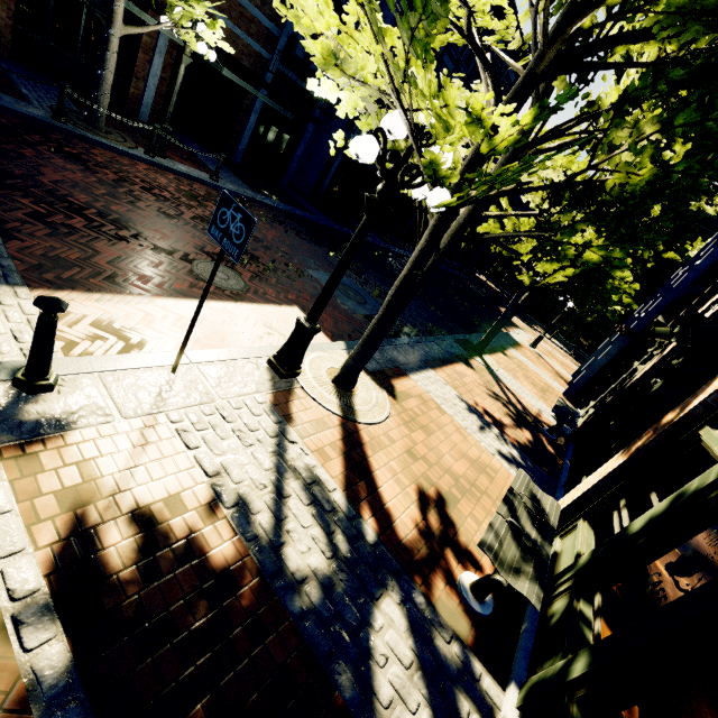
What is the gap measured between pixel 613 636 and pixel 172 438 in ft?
13.2

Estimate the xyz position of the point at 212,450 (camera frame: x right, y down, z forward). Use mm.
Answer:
(-1418, 885, 3477)

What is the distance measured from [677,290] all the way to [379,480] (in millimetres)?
13997

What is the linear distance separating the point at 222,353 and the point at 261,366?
0.55 m

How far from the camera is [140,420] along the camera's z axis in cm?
335

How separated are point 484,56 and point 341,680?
5022mm

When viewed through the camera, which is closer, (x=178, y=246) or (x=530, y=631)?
(x=530, y=631)

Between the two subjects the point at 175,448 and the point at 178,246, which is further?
the point at 178,246

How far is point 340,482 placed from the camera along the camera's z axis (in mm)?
4086

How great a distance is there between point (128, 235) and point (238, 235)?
4.26 metres

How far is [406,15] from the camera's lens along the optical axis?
2008mm

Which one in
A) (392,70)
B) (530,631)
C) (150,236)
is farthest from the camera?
(150,236)

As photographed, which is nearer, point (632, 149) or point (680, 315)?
point (632, 149)

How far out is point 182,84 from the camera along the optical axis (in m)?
13.2

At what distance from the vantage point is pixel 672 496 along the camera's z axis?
12.0 ft

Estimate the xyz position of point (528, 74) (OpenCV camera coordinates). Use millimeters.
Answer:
(1552, -2596, 3277)

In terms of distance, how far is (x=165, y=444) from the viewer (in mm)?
3279

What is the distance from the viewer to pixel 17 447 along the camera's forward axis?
2.62m

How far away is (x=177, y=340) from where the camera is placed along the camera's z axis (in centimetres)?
470

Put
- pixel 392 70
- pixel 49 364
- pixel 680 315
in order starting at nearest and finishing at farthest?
pixel 392 70
pixel 49 364
pixel 680 315

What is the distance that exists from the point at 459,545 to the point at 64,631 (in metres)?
3.76

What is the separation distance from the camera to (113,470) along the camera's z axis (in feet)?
9.39

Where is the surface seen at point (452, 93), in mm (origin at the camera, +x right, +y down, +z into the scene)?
(1288, -3649, 4938)
